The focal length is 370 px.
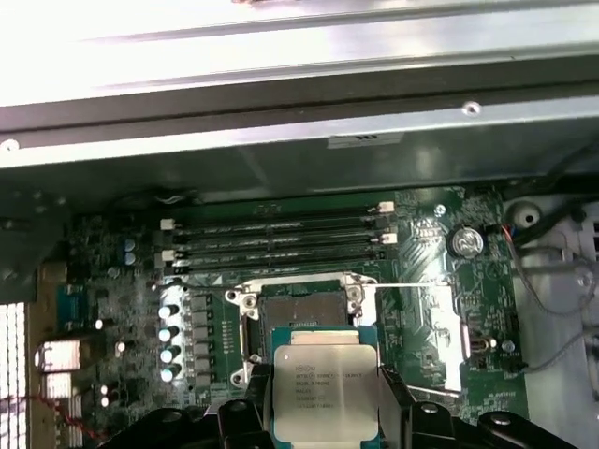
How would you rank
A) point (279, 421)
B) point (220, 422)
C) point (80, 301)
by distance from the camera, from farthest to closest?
point (80, 301) > point (279, 421) > point (220, 422)

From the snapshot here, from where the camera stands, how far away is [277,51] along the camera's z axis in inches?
11.43

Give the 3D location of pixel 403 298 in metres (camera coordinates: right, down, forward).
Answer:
(0.071, 0.047, 0.249)

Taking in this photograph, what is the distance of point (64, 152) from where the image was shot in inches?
4.27

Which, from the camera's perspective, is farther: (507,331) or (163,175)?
(507,331)

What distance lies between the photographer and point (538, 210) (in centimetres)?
26.9

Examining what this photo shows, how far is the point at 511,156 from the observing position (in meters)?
0.193

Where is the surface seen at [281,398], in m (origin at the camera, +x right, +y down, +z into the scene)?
(-0.007, 0.069, 0.150)

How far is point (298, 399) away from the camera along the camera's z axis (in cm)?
14.9

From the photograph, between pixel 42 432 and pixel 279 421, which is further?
pixel 42 432

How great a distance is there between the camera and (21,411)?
0.212 meters

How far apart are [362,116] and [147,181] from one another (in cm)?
13.4

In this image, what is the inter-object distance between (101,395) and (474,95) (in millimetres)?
271

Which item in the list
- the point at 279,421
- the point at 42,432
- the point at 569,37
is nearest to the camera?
the point at 279,421

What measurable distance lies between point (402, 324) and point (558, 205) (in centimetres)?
14.6

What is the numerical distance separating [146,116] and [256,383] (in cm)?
9.9

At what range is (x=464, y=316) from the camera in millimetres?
247

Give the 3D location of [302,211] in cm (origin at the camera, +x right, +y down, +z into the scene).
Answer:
(0.3, -1.2, 25.4)

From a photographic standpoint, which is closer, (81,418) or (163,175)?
(163,175)

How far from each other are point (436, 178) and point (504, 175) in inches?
1.88

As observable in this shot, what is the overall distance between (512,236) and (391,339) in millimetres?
114

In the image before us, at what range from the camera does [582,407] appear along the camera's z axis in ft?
0.832

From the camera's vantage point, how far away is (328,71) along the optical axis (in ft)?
0.945
